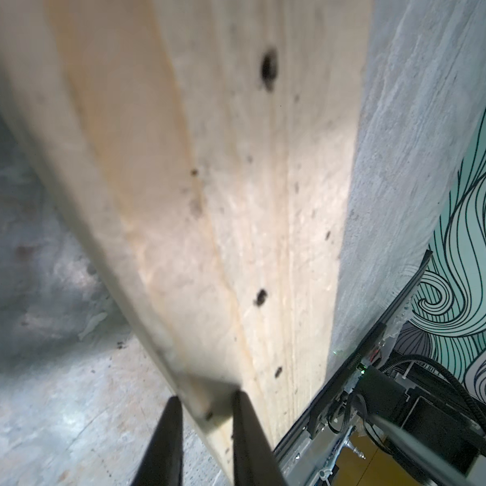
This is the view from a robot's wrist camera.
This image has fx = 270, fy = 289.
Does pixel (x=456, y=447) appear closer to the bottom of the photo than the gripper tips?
Yes.

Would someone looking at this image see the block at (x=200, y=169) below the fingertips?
No.

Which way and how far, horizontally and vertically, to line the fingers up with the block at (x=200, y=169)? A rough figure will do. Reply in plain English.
For a straight-on approach to the block at (x=200, y=169), shift the end effector 0 inches to the left and 3 inches up.

